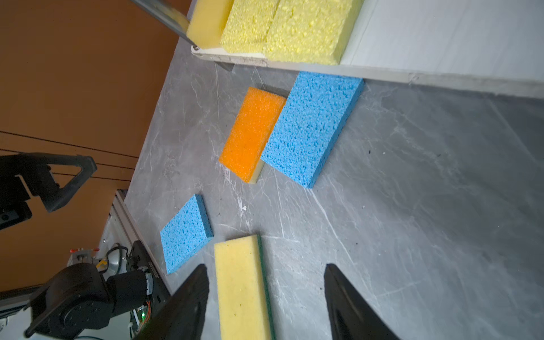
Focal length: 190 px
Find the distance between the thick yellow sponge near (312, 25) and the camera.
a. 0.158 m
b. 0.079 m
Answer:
a.
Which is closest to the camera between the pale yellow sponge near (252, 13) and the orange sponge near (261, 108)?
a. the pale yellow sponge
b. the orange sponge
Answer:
a.
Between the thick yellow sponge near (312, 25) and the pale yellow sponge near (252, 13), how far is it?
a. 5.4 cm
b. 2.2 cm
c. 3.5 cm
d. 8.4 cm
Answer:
d.
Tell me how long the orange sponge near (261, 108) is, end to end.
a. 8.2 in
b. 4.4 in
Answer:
b.
